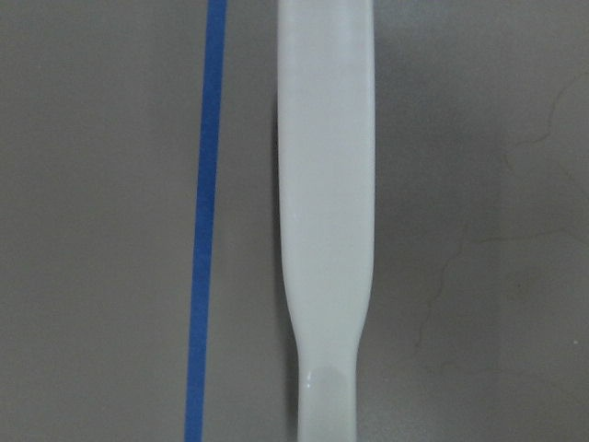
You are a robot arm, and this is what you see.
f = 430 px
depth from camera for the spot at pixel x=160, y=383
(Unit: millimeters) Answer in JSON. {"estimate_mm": 238}
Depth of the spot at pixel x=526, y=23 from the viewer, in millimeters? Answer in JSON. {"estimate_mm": 210}
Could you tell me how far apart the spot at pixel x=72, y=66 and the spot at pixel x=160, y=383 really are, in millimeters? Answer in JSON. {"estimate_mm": 180}
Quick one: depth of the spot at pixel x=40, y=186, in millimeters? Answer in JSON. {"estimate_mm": 235}
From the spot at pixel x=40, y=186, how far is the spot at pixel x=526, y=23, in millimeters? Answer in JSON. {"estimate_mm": 268}
